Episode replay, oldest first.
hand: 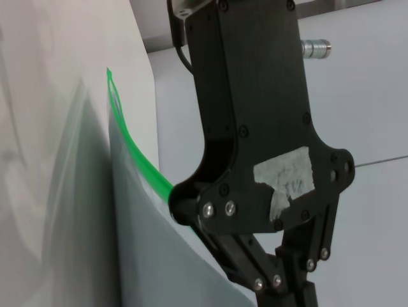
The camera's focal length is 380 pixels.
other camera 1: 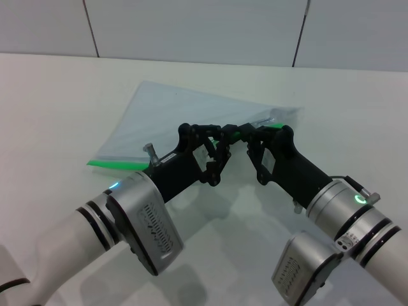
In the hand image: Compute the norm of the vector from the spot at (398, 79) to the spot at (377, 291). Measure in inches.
Around 14.1 in

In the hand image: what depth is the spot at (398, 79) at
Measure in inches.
Around 25.2 in

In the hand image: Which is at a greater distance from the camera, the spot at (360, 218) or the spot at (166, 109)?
The spot at (166, 109)

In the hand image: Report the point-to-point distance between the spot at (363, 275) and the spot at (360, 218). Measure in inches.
Around 3.0 in

